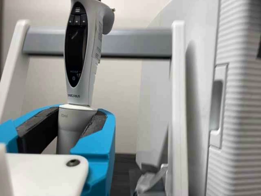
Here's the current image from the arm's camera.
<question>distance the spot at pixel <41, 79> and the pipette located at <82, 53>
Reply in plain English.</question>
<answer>Estimated: 0.980 meters.</answer>
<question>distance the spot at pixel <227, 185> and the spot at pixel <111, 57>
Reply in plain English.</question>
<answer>Estimated: 0.242 meters.</answer>
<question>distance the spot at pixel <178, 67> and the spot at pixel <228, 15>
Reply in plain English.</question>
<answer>Estimated: 0.088 meters.</answer>
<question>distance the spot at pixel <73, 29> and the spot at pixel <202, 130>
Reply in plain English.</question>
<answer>Estimated: 0.226 meters.</answer>
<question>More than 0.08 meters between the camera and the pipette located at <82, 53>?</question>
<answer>yes</answer>
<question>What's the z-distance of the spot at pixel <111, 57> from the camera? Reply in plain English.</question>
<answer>Estimated at 0.292 meters.</answer>
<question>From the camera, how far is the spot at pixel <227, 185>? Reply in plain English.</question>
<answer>Maybe 0.224 meters.</answer>
